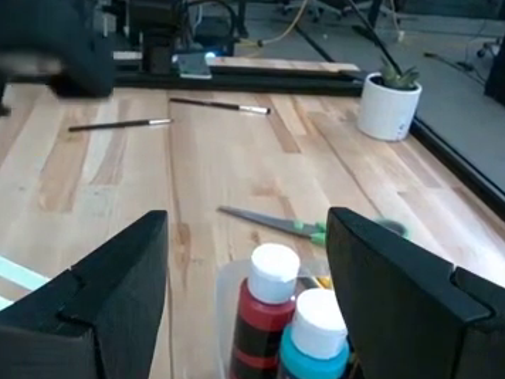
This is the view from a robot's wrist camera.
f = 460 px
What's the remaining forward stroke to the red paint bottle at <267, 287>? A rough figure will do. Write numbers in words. Eleven centimetres
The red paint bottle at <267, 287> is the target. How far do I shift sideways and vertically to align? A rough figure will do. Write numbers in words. Right by two centimetres / down by nine centimetres
